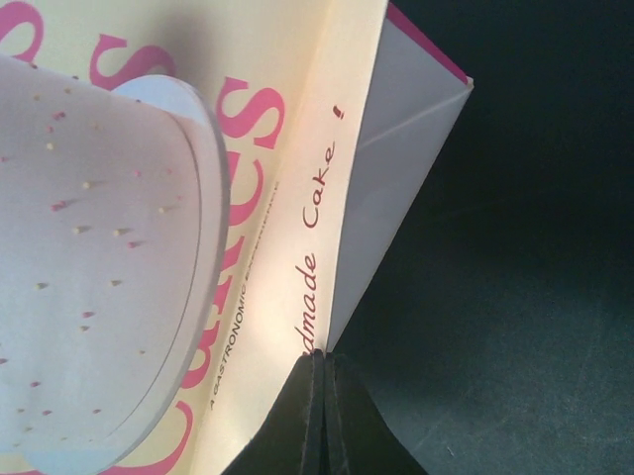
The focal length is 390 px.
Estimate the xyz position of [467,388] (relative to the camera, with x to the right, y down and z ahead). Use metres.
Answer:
(0.068, 0.066, 0.170)

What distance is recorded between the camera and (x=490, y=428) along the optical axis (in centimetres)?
16.3

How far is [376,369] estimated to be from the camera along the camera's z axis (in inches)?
7.89

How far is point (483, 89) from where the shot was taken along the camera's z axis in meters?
0.164

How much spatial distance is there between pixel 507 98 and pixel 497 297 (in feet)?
0.270

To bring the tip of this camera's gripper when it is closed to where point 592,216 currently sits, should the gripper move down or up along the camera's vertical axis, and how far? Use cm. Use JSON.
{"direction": "up", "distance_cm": 4.1}

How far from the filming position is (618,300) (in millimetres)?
135

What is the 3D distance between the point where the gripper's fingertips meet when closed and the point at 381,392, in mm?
117

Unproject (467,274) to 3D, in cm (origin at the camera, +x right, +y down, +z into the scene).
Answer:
(6.8, 1.6, 17.0)

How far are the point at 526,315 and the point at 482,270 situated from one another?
2.4 centimetres

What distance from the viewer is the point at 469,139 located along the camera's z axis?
6.62 inches

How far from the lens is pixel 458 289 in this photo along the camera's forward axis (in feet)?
0.565

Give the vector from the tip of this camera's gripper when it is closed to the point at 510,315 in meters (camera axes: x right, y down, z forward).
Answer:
(0.078, -0.002, 0.063)

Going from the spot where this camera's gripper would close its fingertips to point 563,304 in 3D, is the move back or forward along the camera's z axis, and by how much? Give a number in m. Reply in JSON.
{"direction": "forward", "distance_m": 0.050}

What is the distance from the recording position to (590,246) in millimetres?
140

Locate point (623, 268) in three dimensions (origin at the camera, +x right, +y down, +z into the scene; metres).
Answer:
(0.108, 0.010, 0.134)

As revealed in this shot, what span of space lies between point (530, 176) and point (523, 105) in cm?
2.9

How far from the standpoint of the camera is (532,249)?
15.3cm

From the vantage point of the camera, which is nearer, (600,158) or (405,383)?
(600,158)

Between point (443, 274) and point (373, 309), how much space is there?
4.2 centimetres

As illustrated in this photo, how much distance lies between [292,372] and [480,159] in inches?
5.07

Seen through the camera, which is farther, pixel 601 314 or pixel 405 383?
pixel 405 383

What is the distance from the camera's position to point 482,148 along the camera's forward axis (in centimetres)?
16.4

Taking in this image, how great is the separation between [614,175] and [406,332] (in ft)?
0.348
